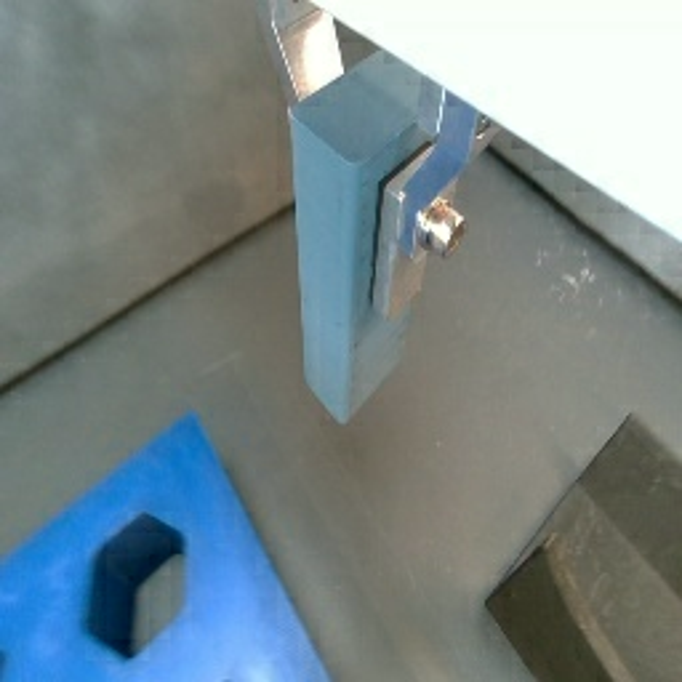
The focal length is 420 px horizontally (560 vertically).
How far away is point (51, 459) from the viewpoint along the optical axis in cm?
25.1

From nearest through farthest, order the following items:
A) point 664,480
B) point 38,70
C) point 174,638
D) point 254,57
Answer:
1. point 174,638
2. point 664,480
3. point 38,70
4. point 254,57

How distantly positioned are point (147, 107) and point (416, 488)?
263mm

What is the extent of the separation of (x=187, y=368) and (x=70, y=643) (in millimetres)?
140

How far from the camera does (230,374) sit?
0.28 meters

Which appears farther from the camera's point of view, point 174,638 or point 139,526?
point 139,526

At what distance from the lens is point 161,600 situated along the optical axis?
21.1 cm

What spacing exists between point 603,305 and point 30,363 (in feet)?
1.31

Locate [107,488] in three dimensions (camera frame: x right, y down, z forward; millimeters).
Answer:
(-103, 50, 190)

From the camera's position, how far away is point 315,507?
0.24 metres

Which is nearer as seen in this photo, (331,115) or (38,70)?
(331,115)

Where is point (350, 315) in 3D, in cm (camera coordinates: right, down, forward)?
(0.6, -0.7, 13.3)

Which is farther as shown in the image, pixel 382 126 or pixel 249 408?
pixel 249 408

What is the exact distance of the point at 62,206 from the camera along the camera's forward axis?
0.27 m

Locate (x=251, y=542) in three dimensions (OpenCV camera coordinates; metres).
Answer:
(-0.035, 0.064, 0.179)

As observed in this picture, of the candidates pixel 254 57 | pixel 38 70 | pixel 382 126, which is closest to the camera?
pixel 382 126

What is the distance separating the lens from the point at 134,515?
0.18 m

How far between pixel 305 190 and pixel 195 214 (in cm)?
22.1

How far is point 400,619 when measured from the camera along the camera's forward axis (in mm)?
211

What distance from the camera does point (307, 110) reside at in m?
0.11

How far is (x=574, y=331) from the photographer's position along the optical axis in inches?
11.52

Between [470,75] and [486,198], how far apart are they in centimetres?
31.8

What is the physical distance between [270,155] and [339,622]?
25.5 cm
